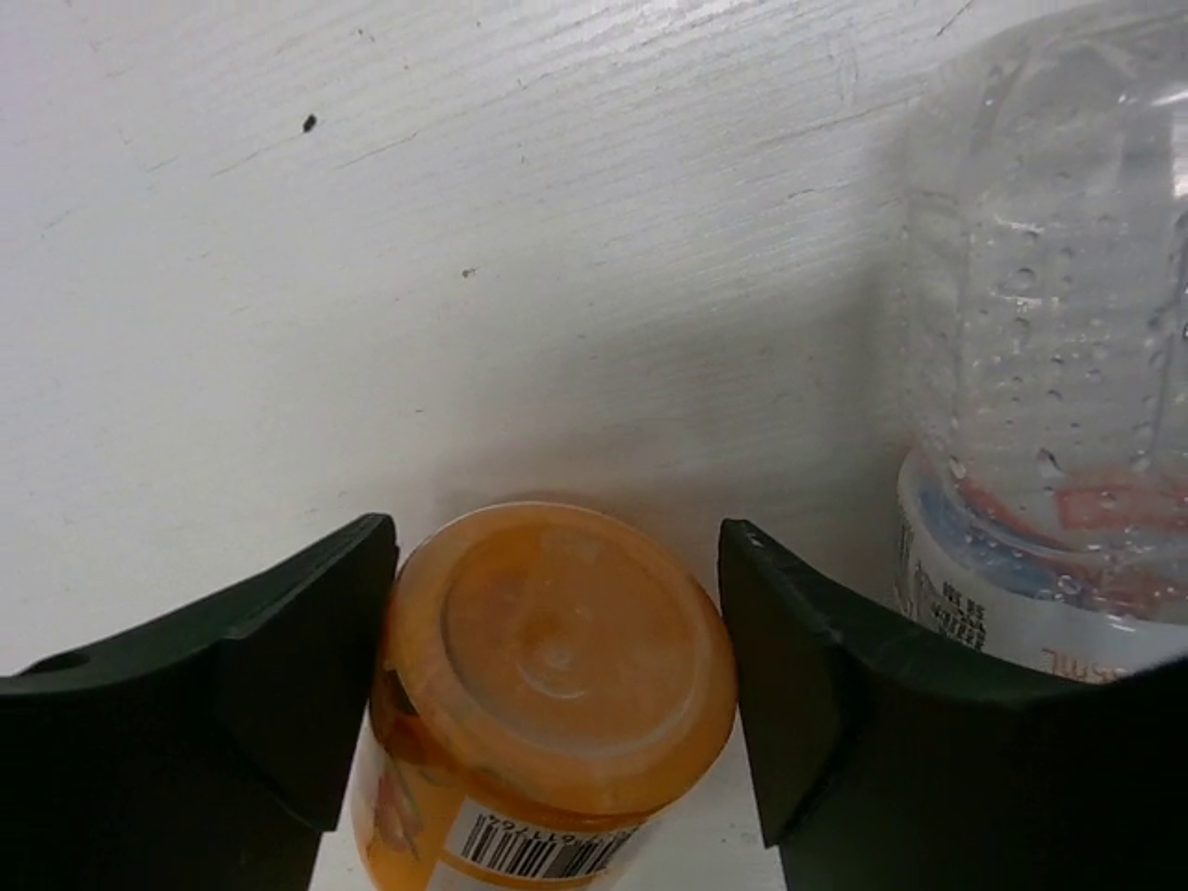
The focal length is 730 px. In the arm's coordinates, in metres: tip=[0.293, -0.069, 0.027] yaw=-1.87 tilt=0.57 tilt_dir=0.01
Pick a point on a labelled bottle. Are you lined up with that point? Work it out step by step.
Labelled bottle: at (554, 687)
Where the gripper would land: (553, 534)
Offset right in the picture: about 0.009 m
Offset up in the picture: about -0.009 m
Picture right, in the arm's axes = (cos(yaw), sin(yaw)) = (cos(-1.87), sin(-1.87)) = (-0.295, -0.956)
Picture up, in the arm's axes = (-sin(yaw), cos(yaw)) = (0.956, -0.295)
Move = offset right * picture right + offset up * picture up = 0.009 * (-0.295, -0.956) + (-0.009) * (0.956, -0.295) = (-0.011, -0.006) m
Target = tip + move = (0.293, -0.069) + (-0.011, -0.006) = (0.282, -0.075) m
Distance to move = sqrt((-0.011)^2 + (-0.006)^2) = 0.013 m
Lined up (within 0.02 m)? 0.013 < 0.02, so yes
